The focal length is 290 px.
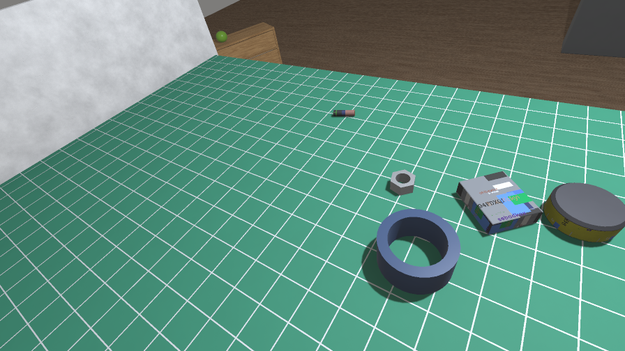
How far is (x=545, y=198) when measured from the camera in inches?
18.09

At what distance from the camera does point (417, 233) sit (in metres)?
0.44

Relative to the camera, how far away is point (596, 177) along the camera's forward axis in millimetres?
473

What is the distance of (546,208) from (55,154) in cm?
108.2

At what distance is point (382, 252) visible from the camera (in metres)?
0.38

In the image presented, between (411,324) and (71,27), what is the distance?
3.256 feet

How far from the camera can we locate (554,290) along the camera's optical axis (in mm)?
364

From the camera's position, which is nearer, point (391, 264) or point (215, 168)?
point (391, 264)

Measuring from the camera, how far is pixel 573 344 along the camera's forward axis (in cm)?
32.4

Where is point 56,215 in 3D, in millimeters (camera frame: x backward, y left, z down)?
(-604, 526, 82)

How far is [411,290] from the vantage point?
381 millimetres

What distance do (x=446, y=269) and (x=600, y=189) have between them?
0.27 metres

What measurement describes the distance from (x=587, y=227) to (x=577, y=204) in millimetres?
36

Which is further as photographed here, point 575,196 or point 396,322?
point 575,196

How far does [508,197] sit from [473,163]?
109 millimetres

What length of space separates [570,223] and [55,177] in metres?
1.01

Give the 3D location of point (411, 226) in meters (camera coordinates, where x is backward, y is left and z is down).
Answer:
(-0.431, -0.145, 0.075)

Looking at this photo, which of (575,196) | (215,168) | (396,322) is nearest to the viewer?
(396,322)

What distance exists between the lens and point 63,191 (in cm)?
65.9

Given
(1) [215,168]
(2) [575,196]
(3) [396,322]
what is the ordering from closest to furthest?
(3) [396,322] → (2) [575,196] → (1) [215,168]

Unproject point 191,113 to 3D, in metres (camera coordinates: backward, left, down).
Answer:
(-0.821, 0.337, -0.172)

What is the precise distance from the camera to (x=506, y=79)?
90.33 inches

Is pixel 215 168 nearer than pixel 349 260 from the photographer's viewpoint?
No
